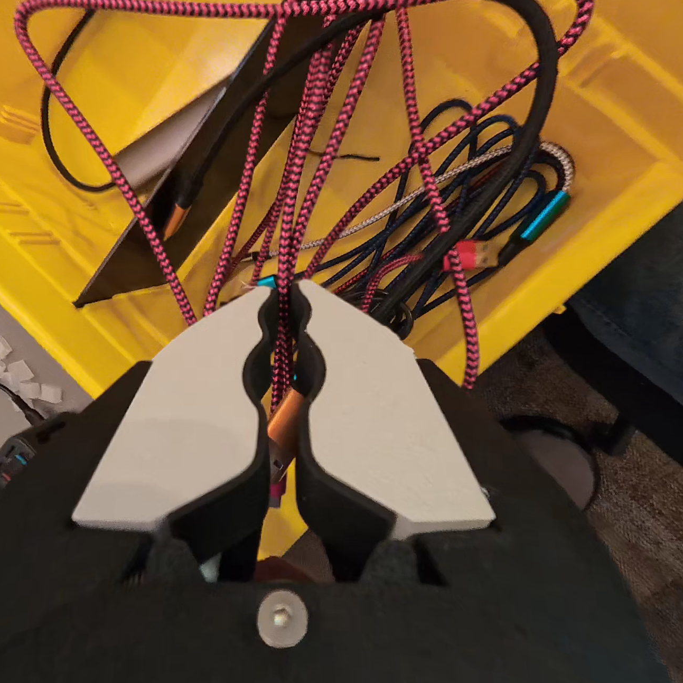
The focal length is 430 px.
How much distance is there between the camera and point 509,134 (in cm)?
19.7

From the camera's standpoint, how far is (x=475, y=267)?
21.3cm

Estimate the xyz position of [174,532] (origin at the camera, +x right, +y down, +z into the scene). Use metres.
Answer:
(-0.025, 0.028, 0.062)

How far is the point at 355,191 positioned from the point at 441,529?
0.191 metres

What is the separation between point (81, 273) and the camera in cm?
19.5

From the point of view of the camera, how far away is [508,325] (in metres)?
0.184

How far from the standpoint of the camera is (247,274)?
0.759 ft

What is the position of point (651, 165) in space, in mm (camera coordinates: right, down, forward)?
(111, -65, 169)

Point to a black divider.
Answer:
[251,123]

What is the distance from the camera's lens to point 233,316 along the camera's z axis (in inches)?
4.15

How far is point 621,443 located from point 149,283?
91.3cm

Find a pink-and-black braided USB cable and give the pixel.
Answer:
(162, 9)

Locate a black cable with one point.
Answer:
(544, 80)

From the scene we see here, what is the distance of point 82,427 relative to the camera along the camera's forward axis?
0.073 meters

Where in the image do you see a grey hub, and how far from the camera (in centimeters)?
(157, 151), 21.5 centimeters

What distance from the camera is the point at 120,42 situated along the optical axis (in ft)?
0.722

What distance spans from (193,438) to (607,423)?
1011 millimetres
